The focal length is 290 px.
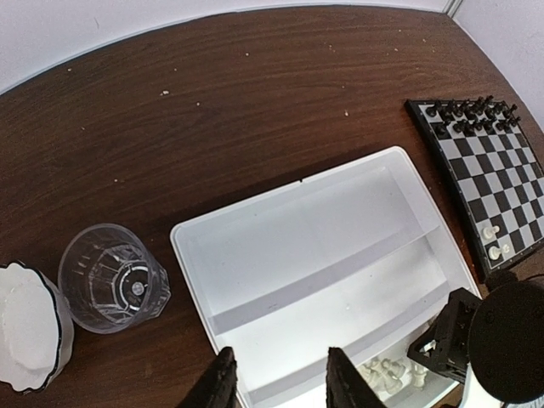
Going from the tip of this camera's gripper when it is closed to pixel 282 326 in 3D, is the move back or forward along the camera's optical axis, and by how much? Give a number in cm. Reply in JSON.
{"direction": "forward", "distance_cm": 17.1}

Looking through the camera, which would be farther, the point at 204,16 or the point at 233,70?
the point at 204,16

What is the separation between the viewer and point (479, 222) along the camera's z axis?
319 mm

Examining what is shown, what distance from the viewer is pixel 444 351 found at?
6.69 inches

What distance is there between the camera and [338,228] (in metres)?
0.307

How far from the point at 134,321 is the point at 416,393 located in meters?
0.287

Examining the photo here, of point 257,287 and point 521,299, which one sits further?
point 257,287

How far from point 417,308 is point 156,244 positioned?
0.293 meters

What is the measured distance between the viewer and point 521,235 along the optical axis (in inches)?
12.66

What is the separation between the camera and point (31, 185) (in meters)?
0.282

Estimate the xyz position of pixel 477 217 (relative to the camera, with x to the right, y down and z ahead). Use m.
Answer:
(0.264, 0.007, 0.321)

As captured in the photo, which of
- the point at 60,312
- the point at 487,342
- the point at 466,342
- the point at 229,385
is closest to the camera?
the point at 229,385

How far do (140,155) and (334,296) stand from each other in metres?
0.274

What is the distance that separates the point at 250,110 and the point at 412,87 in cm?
27.8

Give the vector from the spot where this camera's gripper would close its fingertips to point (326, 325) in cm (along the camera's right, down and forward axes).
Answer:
(4.6, 6.0, 17.6)

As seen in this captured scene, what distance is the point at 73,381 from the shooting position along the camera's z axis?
8.49 inches

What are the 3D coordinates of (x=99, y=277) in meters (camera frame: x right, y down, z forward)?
(-0.168, 0.061, 0.226)

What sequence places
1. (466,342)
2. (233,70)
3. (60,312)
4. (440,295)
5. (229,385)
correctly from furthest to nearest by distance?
1. (233,70)
2. (440,295)
3. (60,312)
4. (466,342)
5. (229,385)

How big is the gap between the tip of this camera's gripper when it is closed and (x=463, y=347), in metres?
0.165

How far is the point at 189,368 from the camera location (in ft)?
0.794

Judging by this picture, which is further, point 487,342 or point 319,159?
point 319,159

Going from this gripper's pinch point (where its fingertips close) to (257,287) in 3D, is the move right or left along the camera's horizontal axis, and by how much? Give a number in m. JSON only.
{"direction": "left", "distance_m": 0.022}

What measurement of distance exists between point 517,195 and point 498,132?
0.405ft

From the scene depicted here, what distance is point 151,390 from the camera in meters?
0.228

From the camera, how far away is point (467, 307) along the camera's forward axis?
189mm

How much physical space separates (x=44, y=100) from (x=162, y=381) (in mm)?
447

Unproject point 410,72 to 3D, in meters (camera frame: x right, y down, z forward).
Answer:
(0.230, -0.245, 0.427)
